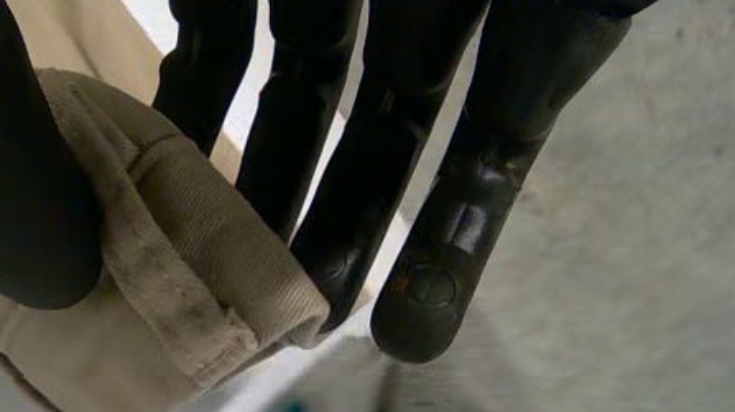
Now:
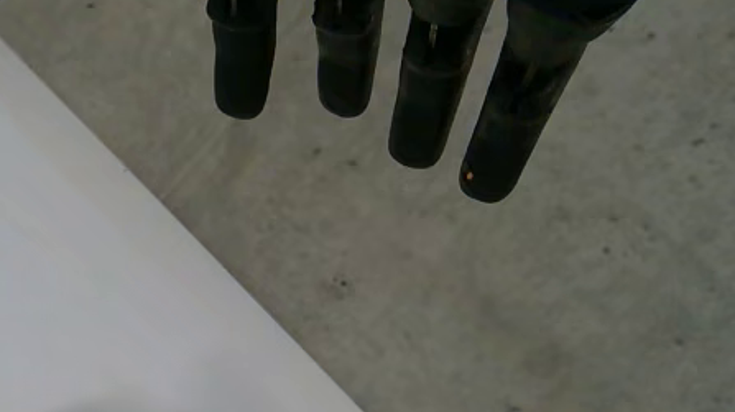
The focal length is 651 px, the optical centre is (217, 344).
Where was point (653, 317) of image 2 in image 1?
[699, 120]
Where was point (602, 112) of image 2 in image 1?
out of view
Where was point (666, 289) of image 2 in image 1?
[725, 90]
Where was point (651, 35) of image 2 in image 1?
out of view
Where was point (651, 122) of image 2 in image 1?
out of view
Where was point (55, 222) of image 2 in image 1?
out of view
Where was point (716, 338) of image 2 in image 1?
out of view
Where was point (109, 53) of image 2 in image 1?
out of view
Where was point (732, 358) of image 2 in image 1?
out of view
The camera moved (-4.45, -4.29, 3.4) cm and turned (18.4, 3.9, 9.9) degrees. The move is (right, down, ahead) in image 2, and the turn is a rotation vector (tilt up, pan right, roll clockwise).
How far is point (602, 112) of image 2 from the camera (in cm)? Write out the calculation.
Match in image 1: out of view, so can't triangulate
Depth ≈ 55.5 cm
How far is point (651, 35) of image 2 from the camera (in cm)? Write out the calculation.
Match in image 1: out of view, so can't triangulate
Depth ≈ 53.5 cm
